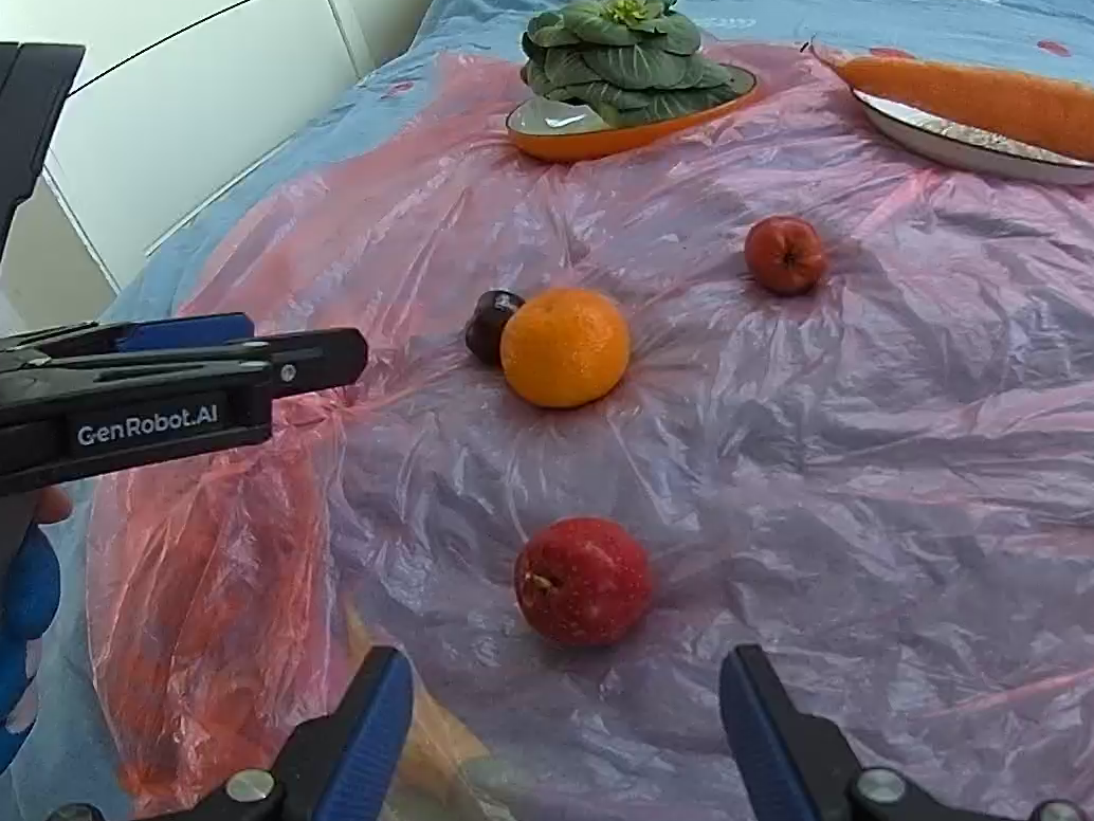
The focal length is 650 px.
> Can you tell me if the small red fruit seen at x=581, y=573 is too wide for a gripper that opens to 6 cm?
no
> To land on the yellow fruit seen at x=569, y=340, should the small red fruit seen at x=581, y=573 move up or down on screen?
up
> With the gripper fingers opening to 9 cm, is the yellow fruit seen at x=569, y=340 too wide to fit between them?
no
